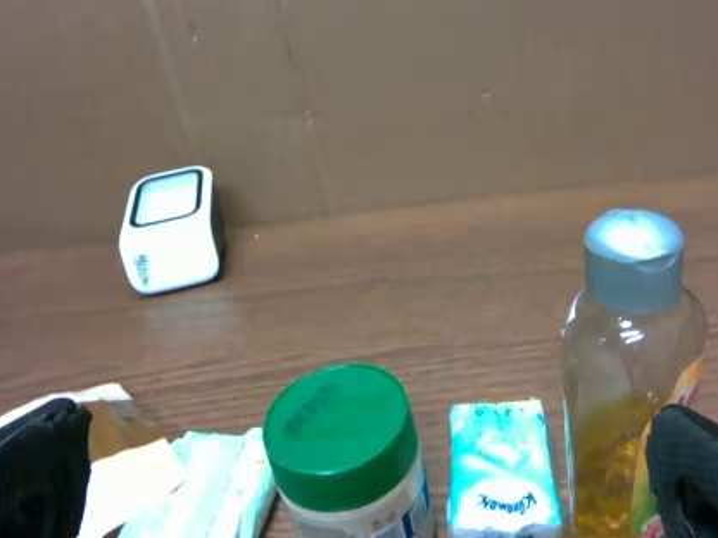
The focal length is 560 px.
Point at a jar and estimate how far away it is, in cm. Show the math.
Pixel: (340, 440)
Edges: (273, 475), (418, 443)
Size in the image = √((418 − 273)² + (475 − 443)²) = 148 px
Real size ≈ 6.1 cm
Distance = focal length × real size / size in the image = 560 × 6.1 / 148 = 23.1 cm
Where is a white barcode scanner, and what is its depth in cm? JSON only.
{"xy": [171, 228], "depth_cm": 53.2}
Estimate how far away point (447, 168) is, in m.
0.614
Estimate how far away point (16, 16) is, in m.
0.599
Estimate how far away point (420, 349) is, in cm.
40.2
